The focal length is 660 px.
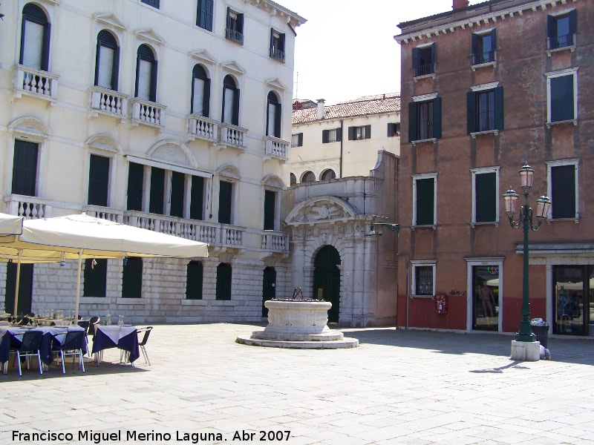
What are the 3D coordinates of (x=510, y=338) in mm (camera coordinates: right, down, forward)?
(7559, 4114, 23219)

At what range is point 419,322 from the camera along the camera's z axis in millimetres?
26906

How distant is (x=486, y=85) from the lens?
25.9m

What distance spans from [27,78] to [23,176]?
329 cm

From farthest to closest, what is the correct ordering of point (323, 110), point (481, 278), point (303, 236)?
point (323, 110) → point (303, 236) → point (481, 278)

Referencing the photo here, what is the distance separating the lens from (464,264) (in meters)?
25.7

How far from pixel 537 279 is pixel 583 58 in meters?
8.12

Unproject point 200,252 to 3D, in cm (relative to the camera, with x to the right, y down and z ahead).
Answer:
(-195, 61, 1323)

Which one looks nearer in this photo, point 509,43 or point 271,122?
point 509,43

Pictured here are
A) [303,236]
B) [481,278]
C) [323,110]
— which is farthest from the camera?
[323,110]

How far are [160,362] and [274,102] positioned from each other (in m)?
21.1

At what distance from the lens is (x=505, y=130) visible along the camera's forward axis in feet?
82.4

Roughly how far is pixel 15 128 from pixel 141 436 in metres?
17.8

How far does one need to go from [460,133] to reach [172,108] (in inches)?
465

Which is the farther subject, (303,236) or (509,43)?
(303,236)

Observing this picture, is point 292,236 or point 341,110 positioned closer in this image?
point 292,236

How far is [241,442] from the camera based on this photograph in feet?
22.2

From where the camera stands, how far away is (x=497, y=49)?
2572cm

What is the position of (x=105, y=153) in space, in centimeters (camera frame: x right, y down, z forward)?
(-720, -262, 2470)

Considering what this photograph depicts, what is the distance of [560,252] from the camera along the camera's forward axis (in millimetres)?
22828

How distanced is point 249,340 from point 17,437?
11.0 metres

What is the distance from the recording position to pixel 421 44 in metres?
28.0

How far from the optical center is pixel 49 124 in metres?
22.9
